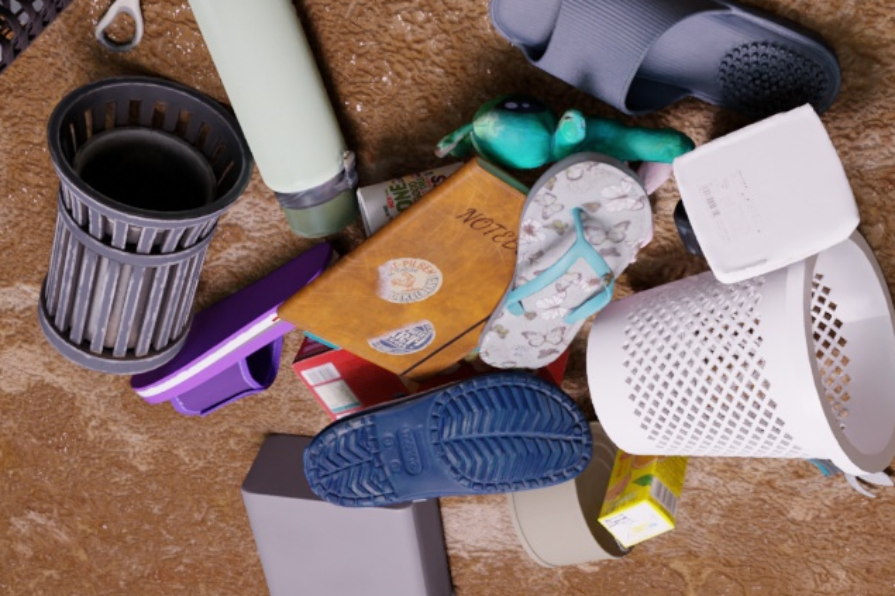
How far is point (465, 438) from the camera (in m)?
1.10
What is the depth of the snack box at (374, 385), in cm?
119.0
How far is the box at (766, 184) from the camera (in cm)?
94.2
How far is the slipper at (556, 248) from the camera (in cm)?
100.3
